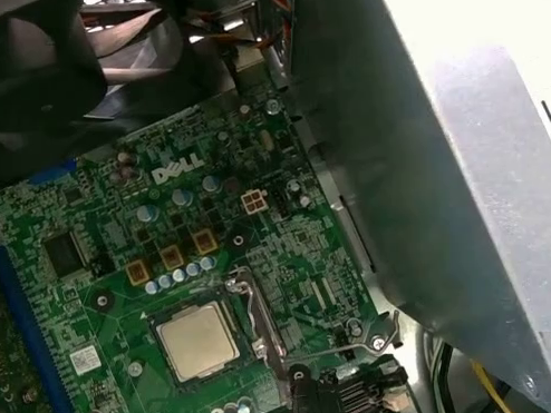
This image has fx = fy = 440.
Before I do anything, I need to know how wide the cpu is. I need it in cm. Digits only. Answer: 3
Estimate the real-world distance between the motherboard at pixel (99,274) and the cpu at pixel (197,341). I need it in cm. Digits only. Answer: 6
What's the camera depth reading for the cpu? I need it in cm. Digits only. Answer: 22
Please tell me the depth of the motherboard as seen from the camera. I need it in cm. Digits only. Answer: 22
